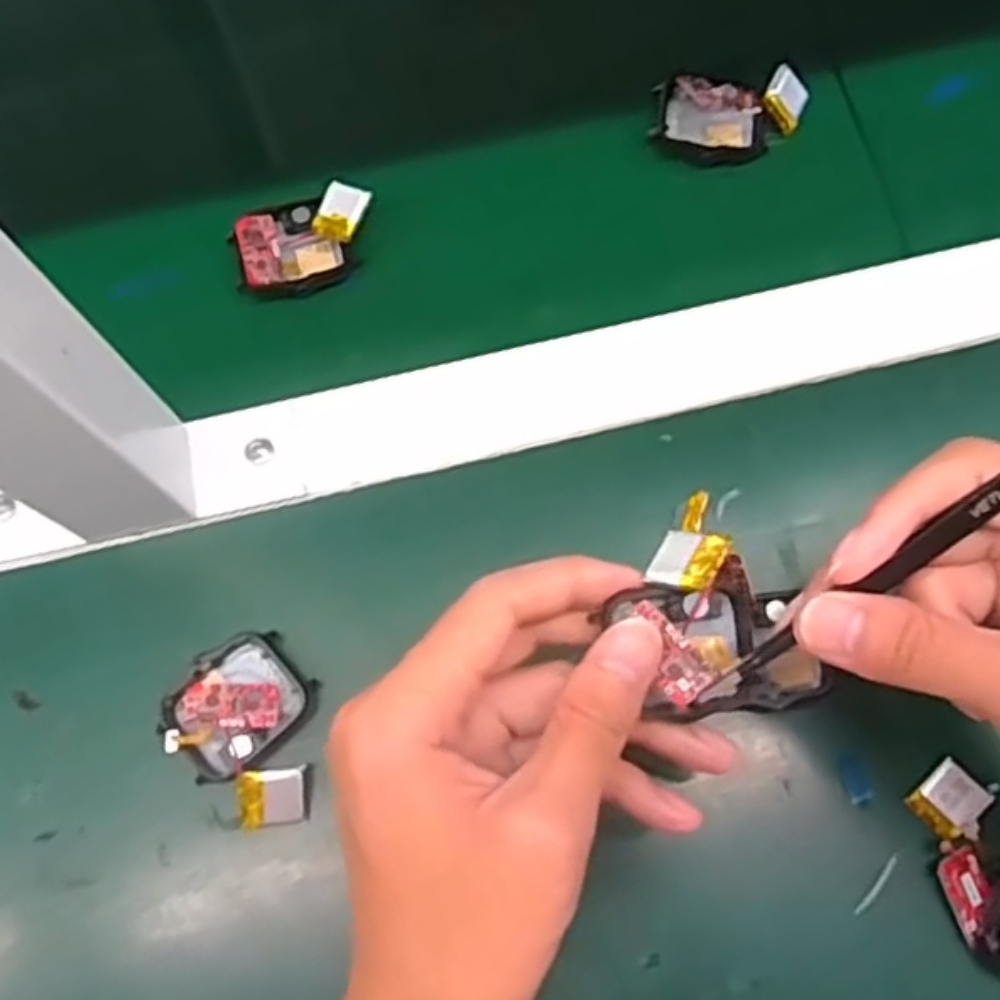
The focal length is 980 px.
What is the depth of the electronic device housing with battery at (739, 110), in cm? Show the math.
Endpoints: (652, 128), (806, 110)
Physical span ≈ 6.4 cm
Span in the image = √((806 - 652)² + (128 - 110)²) = 155 px
Depth = focal length × physical span / span in the image = 980 × 6.4 / 155 = 40.5 cm
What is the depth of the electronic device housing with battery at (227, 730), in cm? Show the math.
Endpoints: (247, 633), (247, 829)
Physical span ≈ 6.6 cm
Span in the image = 829 - 633 = 196 px
Depth = focal length × physical span / span in the image = 980 × 6.6 / 196 = 33.0 cm
